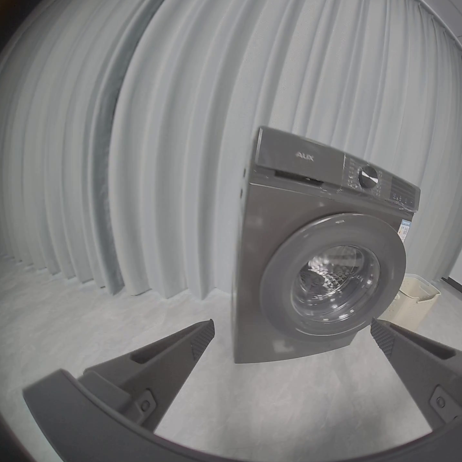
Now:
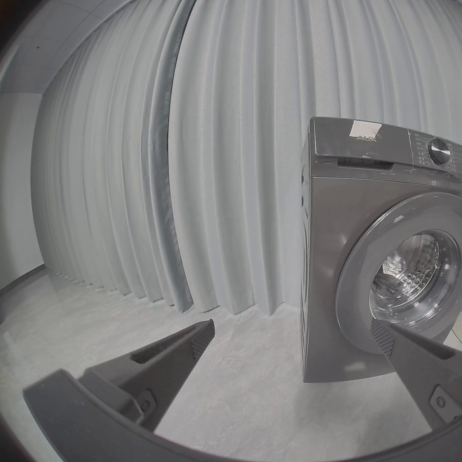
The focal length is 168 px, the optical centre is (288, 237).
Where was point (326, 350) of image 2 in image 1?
[253, 334]
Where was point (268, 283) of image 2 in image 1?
[201, 268]
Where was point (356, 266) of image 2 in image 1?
[279, 264]
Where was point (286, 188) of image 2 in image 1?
[228, 177]
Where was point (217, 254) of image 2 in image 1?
[151, 236]
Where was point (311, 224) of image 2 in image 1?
[243, 224]
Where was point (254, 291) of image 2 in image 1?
[186, 276]
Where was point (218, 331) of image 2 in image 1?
[151, 316]
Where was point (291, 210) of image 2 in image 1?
[229, 200]
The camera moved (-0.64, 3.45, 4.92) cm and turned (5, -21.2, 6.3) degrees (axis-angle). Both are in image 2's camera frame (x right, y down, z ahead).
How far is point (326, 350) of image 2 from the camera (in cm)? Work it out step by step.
Same point in image 1: (253, 334)
Lens distortion: too large to triangulate
Estimated depth ≈ 44.3 cm
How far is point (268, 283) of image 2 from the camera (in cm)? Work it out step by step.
Same point in image 1: (201, 268)
Lens distortion: too large to triangulate
Estimated depth ≈ 86.9 cm
